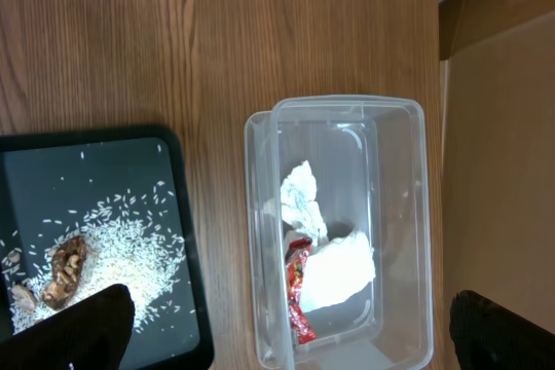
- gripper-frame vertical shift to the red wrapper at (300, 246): Down 157 mm
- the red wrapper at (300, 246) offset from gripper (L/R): Right 7 mm
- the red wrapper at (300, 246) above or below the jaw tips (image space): Above
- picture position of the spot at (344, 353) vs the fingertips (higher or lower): Lower
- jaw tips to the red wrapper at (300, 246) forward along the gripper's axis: 241 mm
